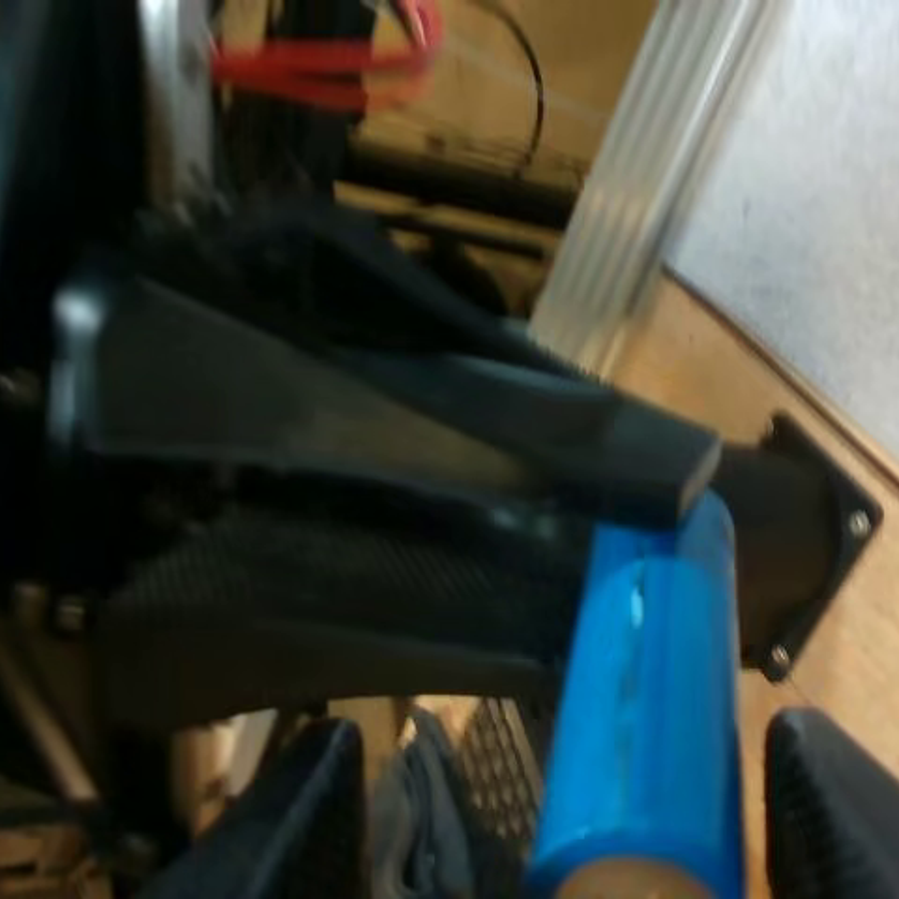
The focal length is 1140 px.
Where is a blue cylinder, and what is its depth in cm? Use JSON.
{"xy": [641, 785], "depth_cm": 9.5}
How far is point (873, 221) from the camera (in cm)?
46.5
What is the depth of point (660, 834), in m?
0.090
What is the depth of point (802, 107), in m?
0.514
